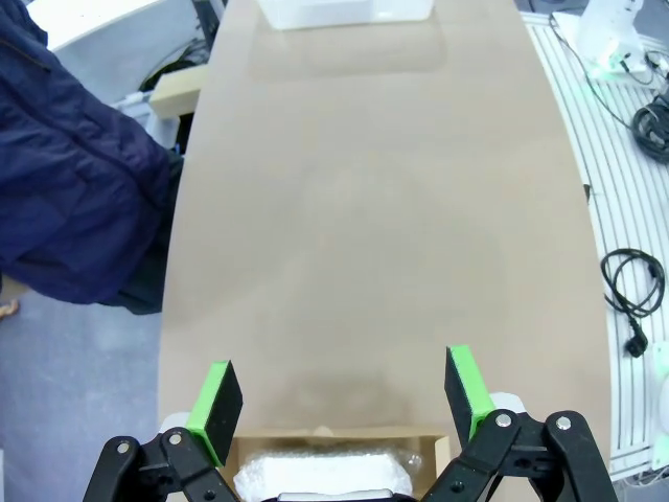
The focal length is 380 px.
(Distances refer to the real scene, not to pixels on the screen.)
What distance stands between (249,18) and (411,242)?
0.550 metres

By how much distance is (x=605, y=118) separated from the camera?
2.113 ft

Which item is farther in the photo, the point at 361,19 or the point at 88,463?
the point at 88,463

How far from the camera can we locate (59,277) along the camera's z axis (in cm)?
51.0

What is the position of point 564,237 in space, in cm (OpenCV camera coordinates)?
(30.4, -2.5, 44.9)

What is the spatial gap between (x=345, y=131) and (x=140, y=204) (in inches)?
14.70

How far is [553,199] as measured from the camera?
46.6 centimetres

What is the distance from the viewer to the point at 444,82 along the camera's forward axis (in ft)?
1.768

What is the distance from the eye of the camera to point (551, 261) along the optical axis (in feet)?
1.453

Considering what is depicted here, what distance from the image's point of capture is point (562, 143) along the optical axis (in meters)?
0.489

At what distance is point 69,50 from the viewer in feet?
6.827

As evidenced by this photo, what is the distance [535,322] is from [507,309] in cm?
4.2

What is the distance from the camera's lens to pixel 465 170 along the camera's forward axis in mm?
491

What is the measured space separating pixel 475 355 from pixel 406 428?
121 millimetres

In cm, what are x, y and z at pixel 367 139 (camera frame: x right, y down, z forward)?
(4.1, -16.6, 52.1)

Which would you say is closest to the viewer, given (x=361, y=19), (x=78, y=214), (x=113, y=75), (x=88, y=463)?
(x=78, y=214)

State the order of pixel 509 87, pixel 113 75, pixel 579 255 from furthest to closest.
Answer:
1. pixel 113 75
2. pixel 509 87
3. pixel 579 255

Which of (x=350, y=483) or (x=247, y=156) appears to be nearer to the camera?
(x=350, y=483)

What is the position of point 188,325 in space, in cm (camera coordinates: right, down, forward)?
(-19.7, 9.1, 47.0)

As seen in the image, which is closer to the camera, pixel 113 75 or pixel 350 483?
pixel 350 483

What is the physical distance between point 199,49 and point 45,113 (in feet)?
5.879

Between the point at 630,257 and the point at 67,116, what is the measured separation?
962 mm

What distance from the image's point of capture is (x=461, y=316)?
0.437 meters
